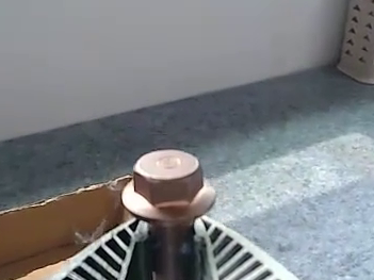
Question: Depth to the point at (x=267, y=188), please. I need it in centimetres. Answer in a sentence.
Answer: Its depth is about 45.8 cm.

Question: Could you estimate how far the upright copper bolt at (x=169, y=189) is from the camera? I need it in centimetres. Answer in a sentence.
Answer: It's 10.3 cm away.

Question: Pick the farther one: the point at (x=366, y=222) or the point at (x=309, y=87). Answer in a sentence.
Answer: The point at (x=309, y=87) is the farther one.

